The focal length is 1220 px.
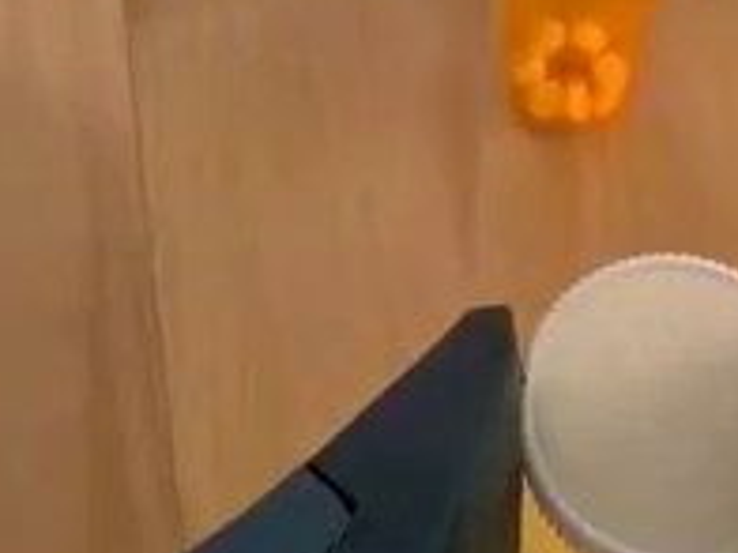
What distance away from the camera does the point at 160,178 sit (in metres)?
0.20

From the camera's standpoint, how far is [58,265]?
362 millimetres

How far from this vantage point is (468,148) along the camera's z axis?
0.20 meters

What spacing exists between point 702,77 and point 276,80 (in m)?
0.07

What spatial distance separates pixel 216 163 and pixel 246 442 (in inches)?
1.82

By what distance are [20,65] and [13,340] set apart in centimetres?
8.8

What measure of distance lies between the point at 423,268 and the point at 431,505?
0.12m

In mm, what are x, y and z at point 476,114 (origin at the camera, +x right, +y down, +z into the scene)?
(18, -27, 202)

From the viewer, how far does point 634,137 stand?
0.645 feet

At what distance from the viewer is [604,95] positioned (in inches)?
7.60

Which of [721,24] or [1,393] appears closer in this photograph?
[721,24]

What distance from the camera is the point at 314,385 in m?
0.19

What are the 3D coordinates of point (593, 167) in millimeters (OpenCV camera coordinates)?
(37, -18, 196)

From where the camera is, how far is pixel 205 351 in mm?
194

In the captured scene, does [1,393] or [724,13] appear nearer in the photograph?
[724,13]

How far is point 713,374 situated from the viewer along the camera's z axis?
0.10 metres

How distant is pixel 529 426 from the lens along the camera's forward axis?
0.10 m

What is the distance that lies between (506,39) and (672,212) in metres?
0.04

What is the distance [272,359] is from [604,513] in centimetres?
10.5

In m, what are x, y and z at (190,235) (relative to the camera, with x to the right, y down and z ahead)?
(-0.027, -0.007, 0.201)
